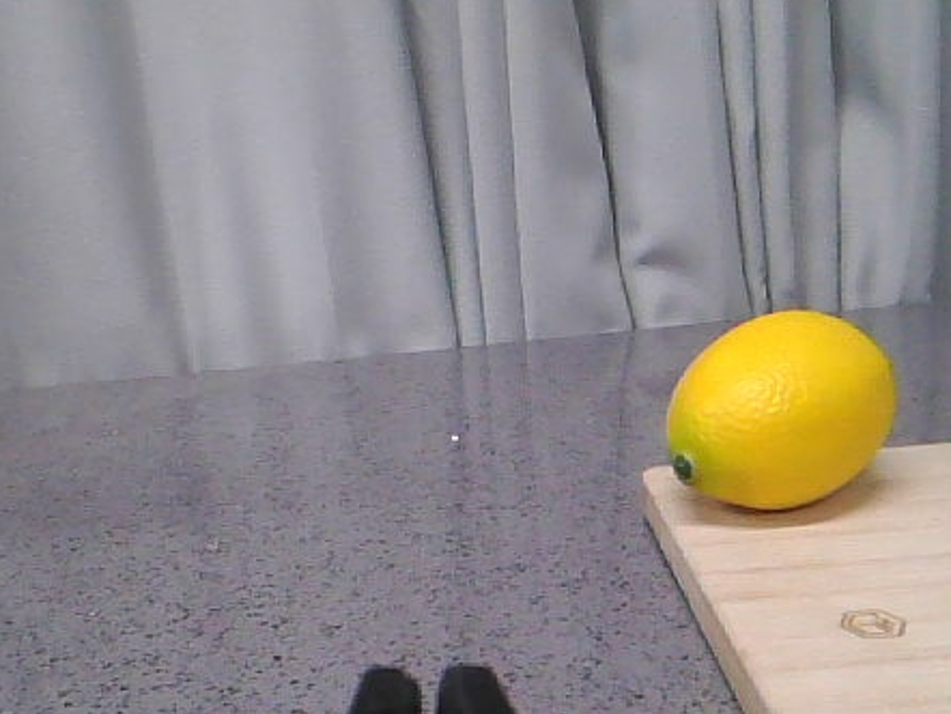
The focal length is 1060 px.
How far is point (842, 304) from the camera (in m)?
0.75
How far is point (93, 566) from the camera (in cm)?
44.1
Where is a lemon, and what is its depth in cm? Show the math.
Position in the image: (779, 413)
Opposite edges: (670, 409), (893, 409)
Apparent size = 893 - 670 = 223 px
Actual size ≈ 7.5 cm
Distance from the camera = focal length · actual size / apparent size = 1060 · 7.5 / 223 = 35.7 cm
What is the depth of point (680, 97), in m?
0.69
